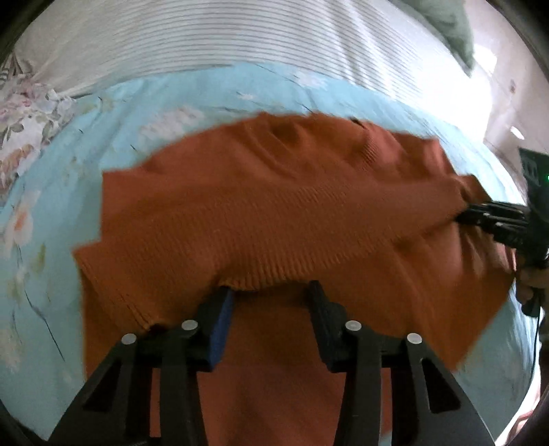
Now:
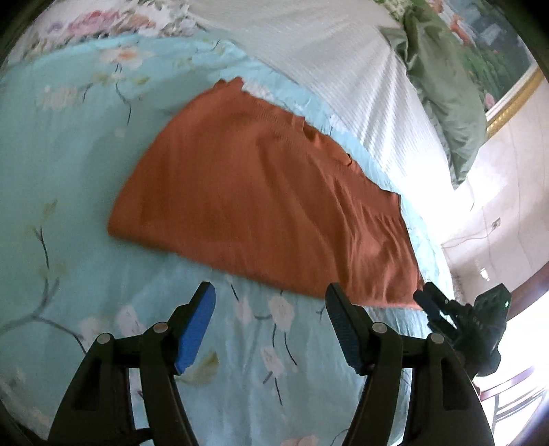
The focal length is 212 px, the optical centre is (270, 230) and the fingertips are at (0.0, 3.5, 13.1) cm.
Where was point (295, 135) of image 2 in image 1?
[266, 154]
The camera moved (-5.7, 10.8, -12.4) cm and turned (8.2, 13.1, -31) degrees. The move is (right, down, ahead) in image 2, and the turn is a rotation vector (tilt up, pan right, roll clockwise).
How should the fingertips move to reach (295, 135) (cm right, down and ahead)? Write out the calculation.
Same point in image 1: (266, 154)
Lens distortion: too large to triangulate
Depth ≈ 31.8 cm
Right of the camera ≈ 4.1 cm
Down from the camera ≈ -15.4 cm
From the fingertips = (right, down, depth) − fingertips = (4.1, -15.4, 31.8) − (0.0, 3.5, 13.1) = (4.1, -18.9, 18.7) cm
Between the fingers? no
